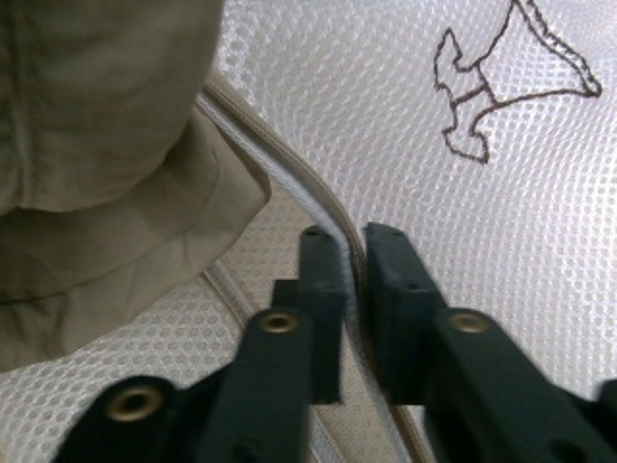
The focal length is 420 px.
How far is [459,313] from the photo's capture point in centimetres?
6.9

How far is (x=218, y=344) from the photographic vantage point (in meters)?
0.12

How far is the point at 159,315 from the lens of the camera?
0.12 meters

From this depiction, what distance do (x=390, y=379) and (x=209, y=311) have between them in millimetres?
67

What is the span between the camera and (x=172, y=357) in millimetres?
119

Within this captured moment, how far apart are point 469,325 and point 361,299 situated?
0.03 m

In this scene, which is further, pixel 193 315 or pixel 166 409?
pixel 193 315

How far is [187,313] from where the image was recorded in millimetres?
123

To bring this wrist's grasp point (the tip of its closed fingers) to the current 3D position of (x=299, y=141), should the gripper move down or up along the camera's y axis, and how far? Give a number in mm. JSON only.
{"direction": "up", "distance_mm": 41}

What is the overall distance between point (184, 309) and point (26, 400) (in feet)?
0.15

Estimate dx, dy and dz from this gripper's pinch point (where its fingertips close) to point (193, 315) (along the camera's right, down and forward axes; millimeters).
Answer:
(-44, 18, 11)

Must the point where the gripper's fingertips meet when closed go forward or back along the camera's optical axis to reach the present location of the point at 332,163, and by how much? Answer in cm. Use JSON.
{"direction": "forward", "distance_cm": 5.0}

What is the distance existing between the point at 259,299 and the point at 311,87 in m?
0.09

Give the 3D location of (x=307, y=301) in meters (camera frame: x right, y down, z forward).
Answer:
(0.000, 0.012, 0.073)

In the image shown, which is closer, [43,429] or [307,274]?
[307,274]

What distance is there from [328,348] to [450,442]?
0.078 ft

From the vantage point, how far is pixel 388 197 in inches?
6.70

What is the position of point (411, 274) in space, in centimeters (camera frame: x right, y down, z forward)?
(1.9, 0.8, 7.7)

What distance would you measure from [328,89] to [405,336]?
0.12m

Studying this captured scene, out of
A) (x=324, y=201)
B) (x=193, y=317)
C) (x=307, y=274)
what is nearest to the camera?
(x=307, y=274)

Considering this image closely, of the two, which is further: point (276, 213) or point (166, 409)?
point (276, 213)

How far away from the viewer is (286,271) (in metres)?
0.13

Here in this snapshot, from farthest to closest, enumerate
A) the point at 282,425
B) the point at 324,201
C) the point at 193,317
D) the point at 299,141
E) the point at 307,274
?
the point at 299,141, the point at 193,317, the point at 324,201, the point at 307,274, the point at 282,425

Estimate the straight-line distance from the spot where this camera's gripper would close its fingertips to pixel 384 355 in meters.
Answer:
0.04

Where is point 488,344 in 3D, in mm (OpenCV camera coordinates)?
(26, 17, 61)

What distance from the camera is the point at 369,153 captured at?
170 mm

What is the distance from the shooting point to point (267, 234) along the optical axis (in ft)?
0.44
